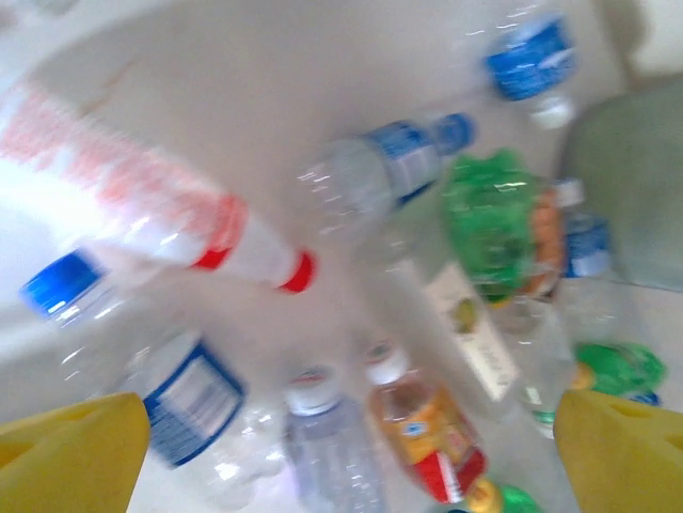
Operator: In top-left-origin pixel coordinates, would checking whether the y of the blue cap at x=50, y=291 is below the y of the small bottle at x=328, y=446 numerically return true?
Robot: yes
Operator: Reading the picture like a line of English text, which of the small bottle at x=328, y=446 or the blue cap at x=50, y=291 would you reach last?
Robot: the small bottle
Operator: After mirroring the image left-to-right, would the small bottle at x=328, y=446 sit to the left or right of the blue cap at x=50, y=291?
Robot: left
